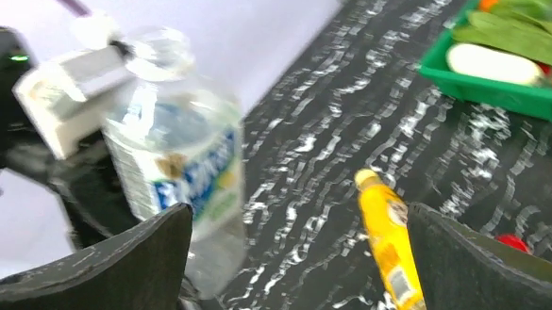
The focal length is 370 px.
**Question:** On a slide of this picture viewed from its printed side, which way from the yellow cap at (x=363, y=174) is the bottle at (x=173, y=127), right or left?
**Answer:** Left

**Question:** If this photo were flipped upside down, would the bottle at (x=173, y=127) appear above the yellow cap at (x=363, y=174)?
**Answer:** No

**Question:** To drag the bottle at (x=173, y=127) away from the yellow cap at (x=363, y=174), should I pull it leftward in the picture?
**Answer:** Yes

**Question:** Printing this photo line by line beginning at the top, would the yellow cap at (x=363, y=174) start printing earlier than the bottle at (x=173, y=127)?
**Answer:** No

